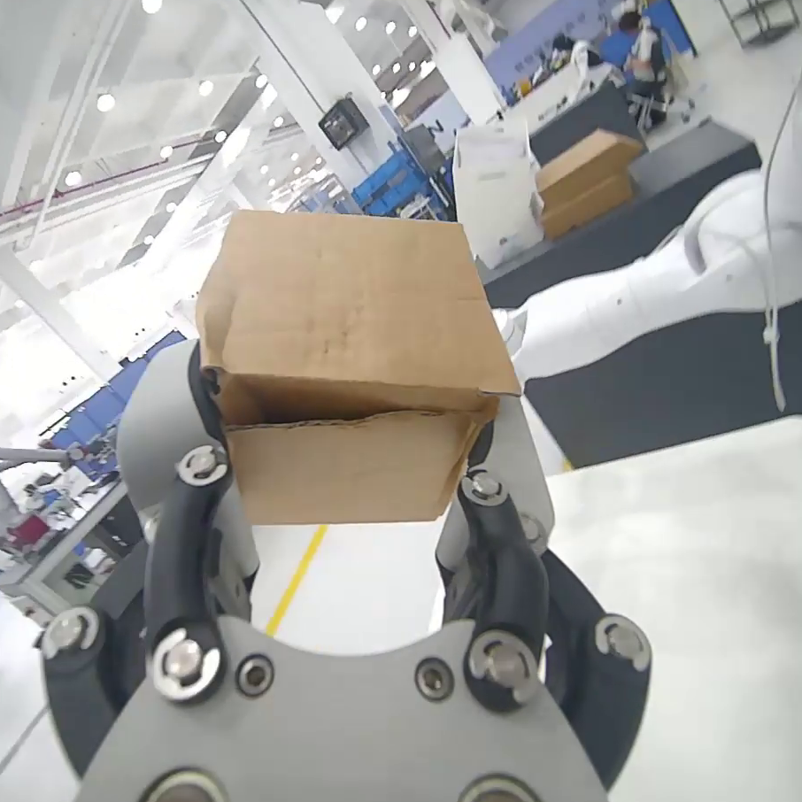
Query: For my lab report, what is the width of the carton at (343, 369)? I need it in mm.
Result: 74 mm
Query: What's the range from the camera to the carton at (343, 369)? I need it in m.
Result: 0.099 m
